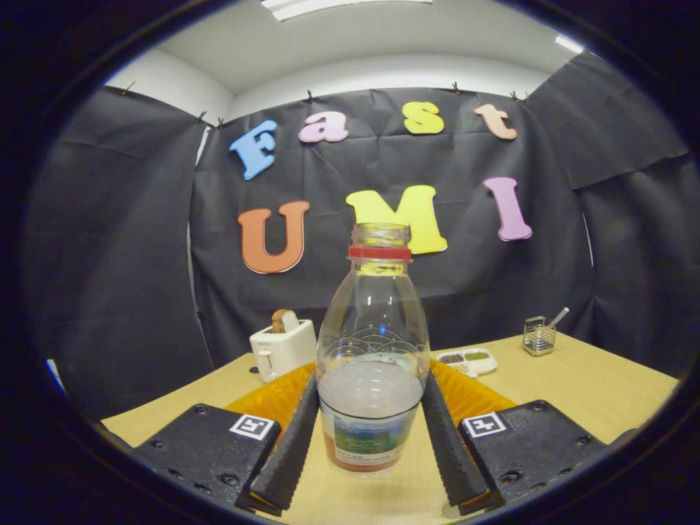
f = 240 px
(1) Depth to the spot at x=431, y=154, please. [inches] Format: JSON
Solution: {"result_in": 33.7}
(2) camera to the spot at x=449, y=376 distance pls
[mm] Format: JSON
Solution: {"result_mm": 107}
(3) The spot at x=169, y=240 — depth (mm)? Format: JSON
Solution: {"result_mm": 835}
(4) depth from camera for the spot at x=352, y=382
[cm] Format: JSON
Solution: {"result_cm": 9.6}
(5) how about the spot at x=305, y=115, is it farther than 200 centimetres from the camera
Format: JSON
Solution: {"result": false}
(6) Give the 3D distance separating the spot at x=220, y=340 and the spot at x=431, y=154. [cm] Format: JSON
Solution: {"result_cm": 127.8}
